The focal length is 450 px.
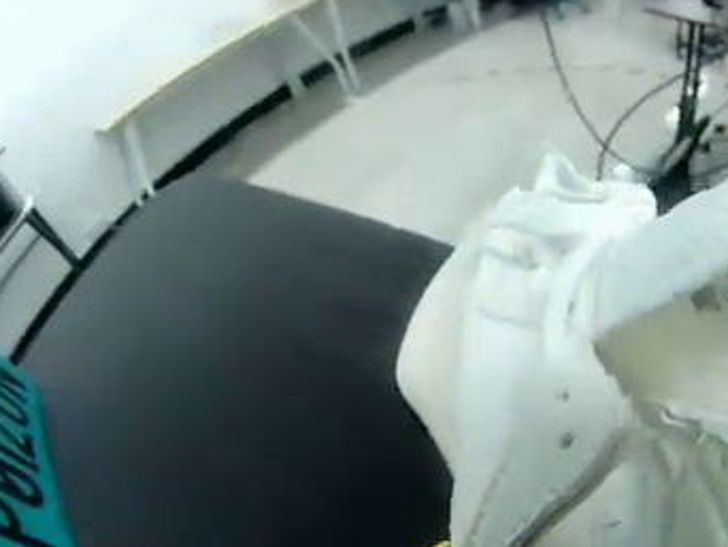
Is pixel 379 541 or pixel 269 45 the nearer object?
pixel 379 541

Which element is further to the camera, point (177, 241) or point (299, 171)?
point (299, 171)

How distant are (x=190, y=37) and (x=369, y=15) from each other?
1.50 m

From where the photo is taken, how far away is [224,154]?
2955 mm

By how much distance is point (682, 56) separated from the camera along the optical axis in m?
2.18

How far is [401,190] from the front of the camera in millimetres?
1858

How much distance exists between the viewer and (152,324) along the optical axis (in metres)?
0.46

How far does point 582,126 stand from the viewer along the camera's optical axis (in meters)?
1.81

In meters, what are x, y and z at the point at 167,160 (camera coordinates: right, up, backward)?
(-1.364, 0.815, -2.822)

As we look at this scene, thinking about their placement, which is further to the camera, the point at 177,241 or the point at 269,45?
the point at 269,45

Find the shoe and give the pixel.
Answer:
(639, 386)

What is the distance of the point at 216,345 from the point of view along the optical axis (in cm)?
39.0

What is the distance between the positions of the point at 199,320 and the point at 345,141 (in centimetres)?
210.1

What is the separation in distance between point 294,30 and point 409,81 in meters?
1.07

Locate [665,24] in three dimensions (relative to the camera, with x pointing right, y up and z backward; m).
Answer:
(2.191, 2.225, -2.668)

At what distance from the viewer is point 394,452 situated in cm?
25.6

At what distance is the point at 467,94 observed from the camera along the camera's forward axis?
2.36 meters

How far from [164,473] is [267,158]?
97.84 inches
